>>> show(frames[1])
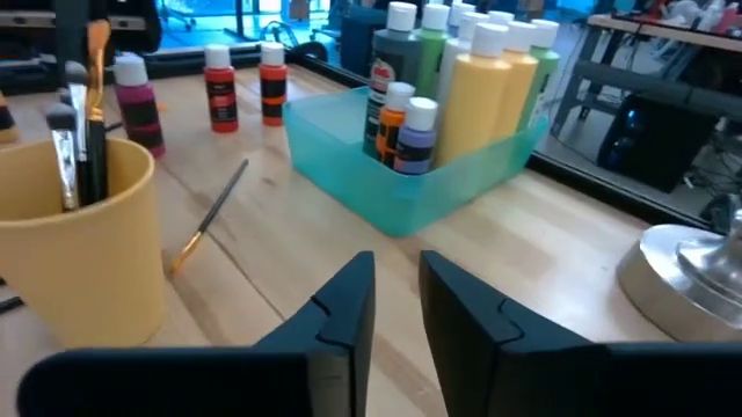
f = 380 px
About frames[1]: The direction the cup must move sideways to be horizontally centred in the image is right.
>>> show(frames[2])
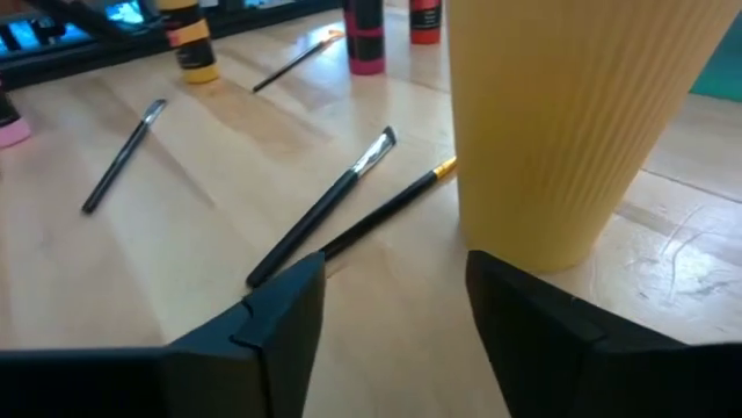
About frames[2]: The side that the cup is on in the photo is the right.
